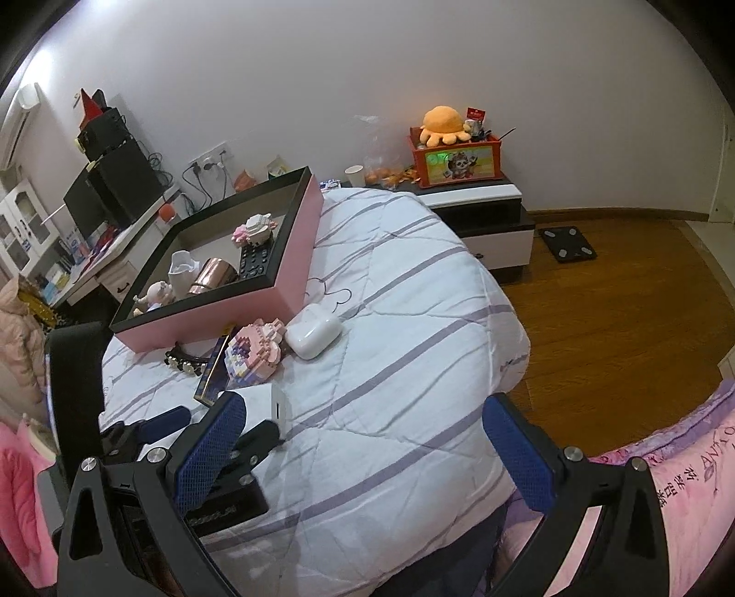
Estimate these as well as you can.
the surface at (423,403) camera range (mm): 171
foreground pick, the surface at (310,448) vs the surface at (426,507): surface at (426,507)
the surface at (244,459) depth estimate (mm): 125
